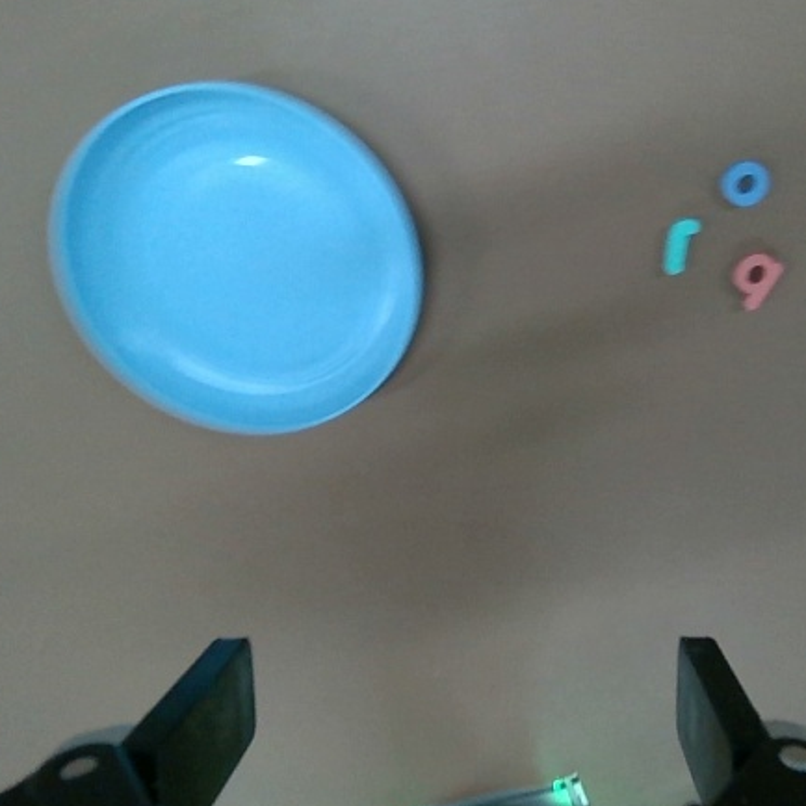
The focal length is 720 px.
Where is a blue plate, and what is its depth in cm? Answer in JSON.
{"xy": [236, 251], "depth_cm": 41.4}
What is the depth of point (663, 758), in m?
0.598
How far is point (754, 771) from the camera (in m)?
0.103
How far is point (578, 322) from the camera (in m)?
0.443
